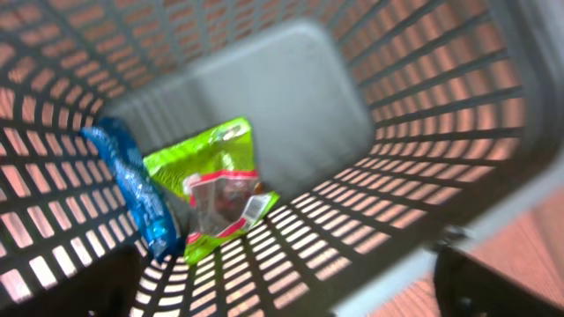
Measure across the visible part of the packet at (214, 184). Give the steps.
Actual size ≈ 14.0 cm
Endpoints: (194, 136), (236, 236)
Apparent size = √((236 − 194)² + (236 − 136)²) = 108 px
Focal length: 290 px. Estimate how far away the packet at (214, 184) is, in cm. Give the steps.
Distance from the camera = focal length × actual size ÷ apparent size = 290 × 14.0 ÷ 108 = 37.6 cm
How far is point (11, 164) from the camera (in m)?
0.216
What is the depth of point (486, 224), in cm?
19.2
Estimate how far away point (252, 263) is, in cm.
28.4
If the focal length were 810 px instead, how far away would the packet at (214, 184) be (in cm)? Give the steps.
Distance from the camera = focal length × actual size ÷ apparent size = 810 × 14.0 ÷ 108 = 105.0 cm
